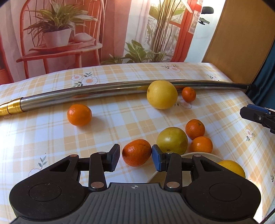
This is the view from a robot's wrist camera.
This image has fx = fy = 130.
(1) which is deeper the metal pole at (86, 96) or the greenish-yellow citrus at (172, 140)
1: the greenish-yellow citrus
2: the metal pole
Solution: 2
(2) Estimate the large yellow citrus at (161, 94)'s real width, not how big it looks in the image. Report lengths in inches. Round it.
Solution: 2 in
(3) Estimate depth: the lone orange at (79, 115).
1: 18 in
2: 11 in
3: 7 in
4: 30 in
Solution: 3
